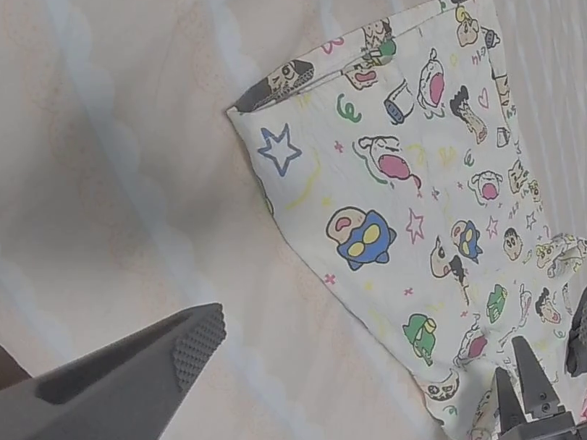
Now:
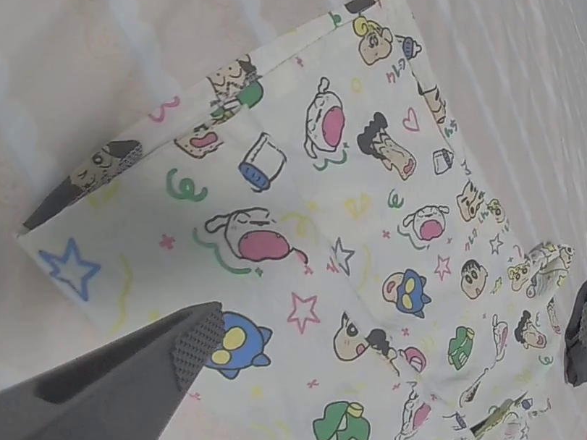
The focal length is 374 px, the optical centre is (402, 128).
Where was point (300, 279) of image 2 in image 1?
[414, 199]
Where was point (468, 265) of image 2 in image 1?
[509, 232]
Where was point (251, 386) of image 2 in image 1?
[365, 282]
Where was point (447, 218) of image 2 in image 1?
[501, 186]
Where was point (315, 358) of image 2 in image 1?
[417, 267]
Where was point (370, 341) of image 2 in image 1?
[452, 267]
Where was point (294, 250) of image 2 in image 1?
[412, 176]
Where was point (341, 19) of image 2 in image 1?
[446, 6]
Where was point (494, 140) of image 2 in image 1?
[537, 131]
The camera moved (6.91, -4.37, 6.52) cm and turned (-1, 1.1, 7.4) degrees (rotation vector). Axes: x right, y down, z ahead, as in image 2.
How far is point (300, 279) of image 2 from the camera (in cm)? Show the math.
In image 1: (414, 199)
Lens distortion: too large to triangulate
Depth by eye ≈ 21.5 cm
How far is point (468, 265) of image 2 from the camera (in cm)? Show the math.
In image 1: (509, 232)
Lens distortion: too large to triangulate
Depth by eye ≈ 38.6 cm
